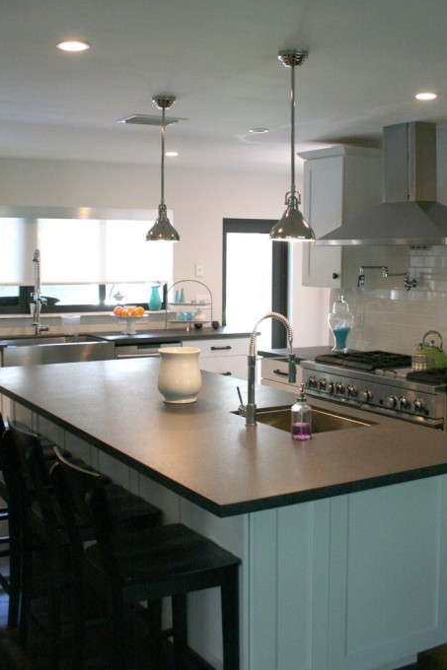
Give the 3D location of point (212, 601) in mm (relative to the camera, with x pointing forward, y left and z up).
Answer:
(2861, 38, -932)

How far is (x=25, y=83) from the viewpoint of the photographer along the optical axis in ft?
12.2

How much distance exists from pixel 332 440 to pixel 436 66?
168cm

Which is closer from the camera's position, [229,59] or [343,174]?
[229,59]

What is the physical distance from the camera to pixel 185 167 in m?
7.36

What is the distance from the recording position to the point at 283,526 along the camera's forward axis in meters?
2.63

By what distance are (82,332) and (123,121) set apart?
2507mm

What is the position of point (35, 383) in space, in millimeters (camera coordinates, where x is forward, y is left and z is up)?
(4113, 969, -248)

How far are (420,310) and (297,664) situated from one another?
320cm

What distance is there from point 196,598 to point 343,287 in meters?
3.40

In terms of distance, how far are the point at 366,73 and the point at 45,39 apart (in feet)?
4.70

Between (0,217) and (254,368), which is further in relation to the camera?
(0,217)

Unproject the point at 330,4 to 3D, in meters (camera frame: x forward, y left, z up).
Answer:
(2.54, -0.35, 1.09)

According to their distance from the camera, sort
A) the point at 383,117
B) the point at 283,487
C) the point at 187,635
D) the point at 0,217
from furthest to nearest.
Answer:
the point at 0,217 → the point at 383,117 → the point at 187,635 → the point at 283,487

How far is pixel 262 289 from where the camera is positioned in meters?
8.24

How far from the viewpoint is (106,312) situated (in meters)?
7.10

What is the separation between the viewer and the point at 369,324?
5.88m

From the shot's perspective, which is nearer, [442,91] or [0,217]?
[442,91]

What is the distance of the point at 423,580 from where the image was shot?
117 inches

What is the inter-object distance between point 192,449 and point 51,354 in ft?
9.31

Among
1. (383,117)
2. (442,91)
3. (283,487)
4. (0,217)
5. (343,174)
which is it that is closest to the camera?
(283,487)

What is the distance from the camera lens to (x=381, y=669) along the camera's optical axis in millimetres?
2925

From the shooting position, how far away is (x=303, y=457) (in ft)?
8.94
